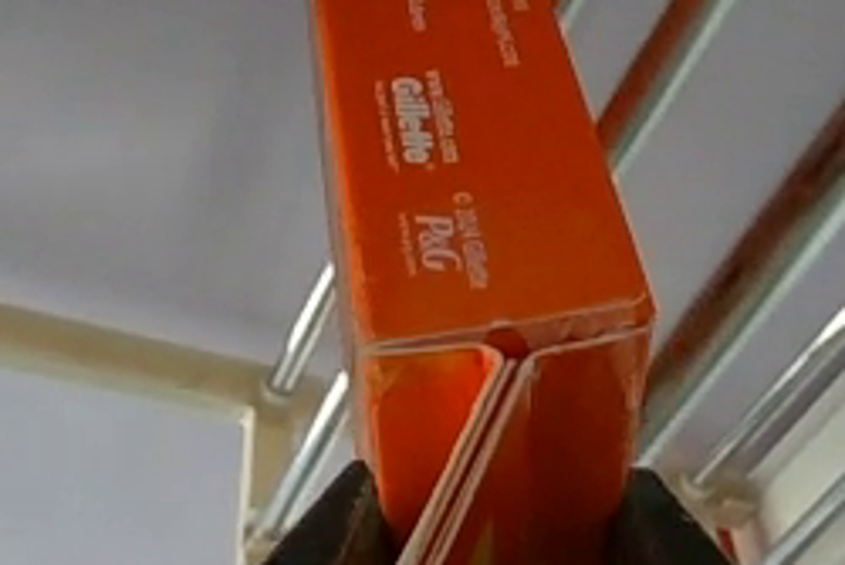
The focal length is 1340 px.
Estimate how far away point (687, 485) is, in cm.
49.1
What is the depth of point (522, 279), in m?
0.110
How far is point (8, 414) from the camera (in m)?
0.473
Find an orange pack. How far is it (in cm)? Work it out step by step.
Position in the image: (495, 292)
Endpoints: (341, 300), (637, 265)
Span in pixels = √((637 − 341)² + (300 − 265)²) = 298 px
Actual span ≈ 2.5 cm
Depth = focal length × actual span / span in pixels = 1340 × 2.5 / 298 = 11.2 cm
